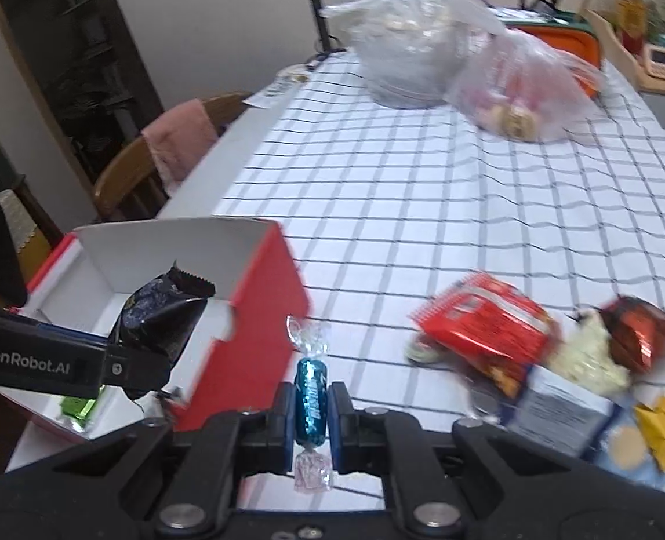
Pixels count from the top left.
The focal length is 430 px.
[INFO] point (46, 70) depth estimate: 99.5 inches
[INFO] point (587, 45) camera depth: 20.0 inches
[INFO] distance to point (346, 51) minus distance to point (648, 277): 22.0 inches
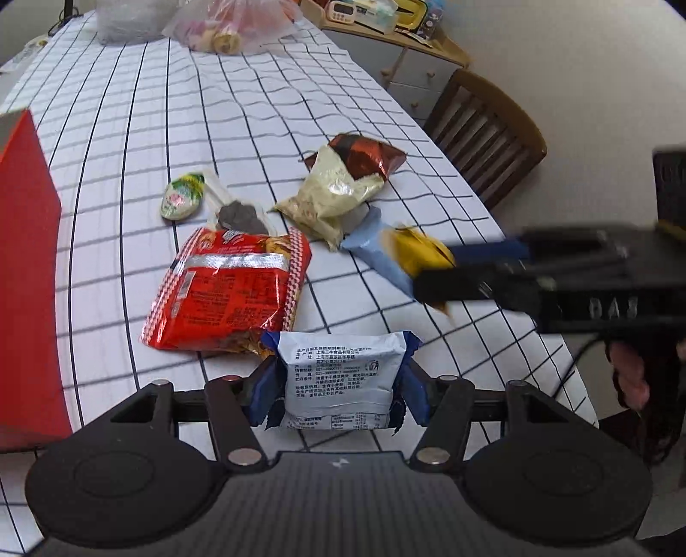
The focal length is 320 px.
[INFO] point (404, 136) depth estimate: 16.6 inches
[INFO] point (487, 143) camera depth: 35.5 inches
[INFO] distance to point (533, 149) minus distance to point (109, 255): 20.8 inches
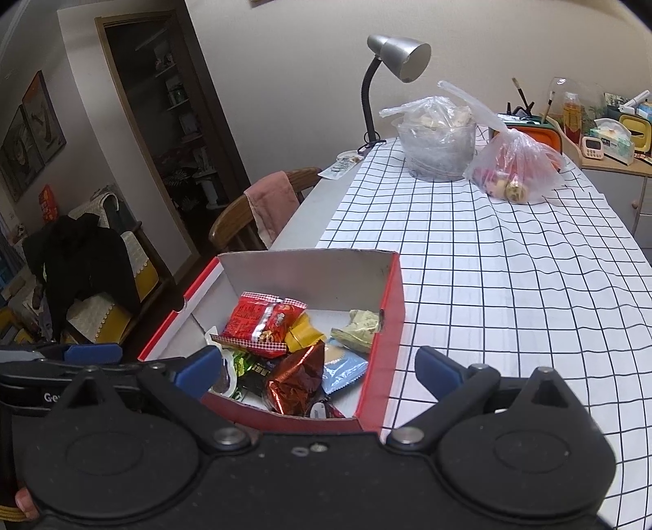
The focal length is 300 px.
[INFO] point (320, 277) depth estimate: 16.4 inches
[INFO] point (449, 260) camera depth: 18.5 inches
[INFO] distance to point (236, 162) minus distance to point (481, 203): 82.5 inches
